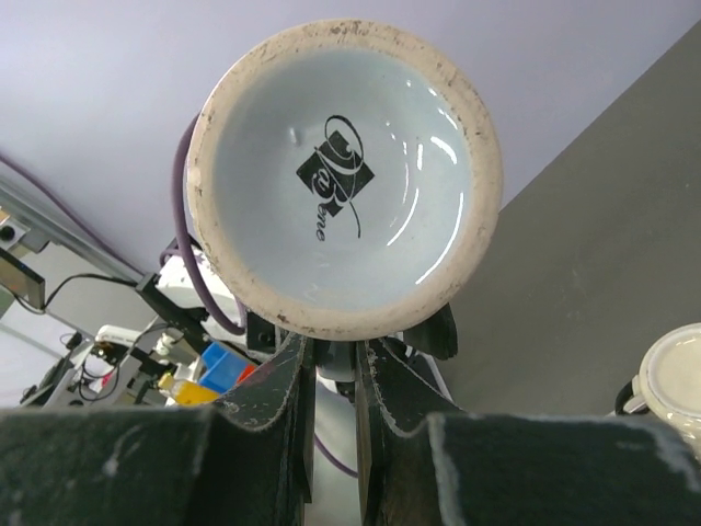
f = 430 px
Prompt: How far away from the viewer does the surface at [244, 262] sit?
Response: 8.9 cm

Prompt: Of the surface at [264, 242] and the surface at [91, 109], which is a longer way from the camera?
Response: The surface at [91, 109]

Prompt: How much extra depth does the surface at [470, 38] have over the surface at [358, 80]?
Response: 57.4 cm

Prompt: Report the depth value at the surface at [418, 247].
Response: 9.3 cm

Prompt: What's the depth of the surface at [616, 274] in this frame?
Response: 48.5 cm

